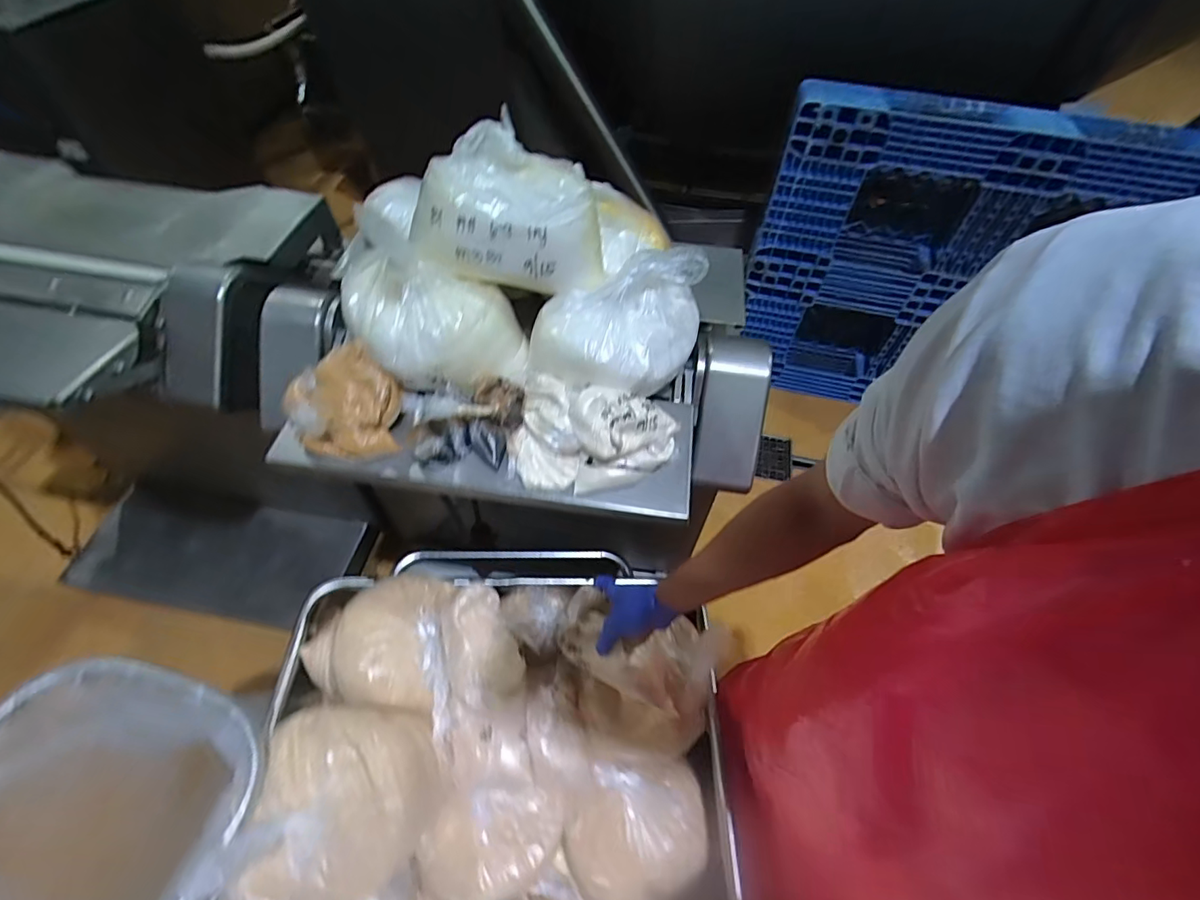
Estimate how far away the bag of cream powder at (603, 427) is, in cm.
71.9
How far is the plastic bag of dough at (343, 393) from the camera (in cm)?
73.9
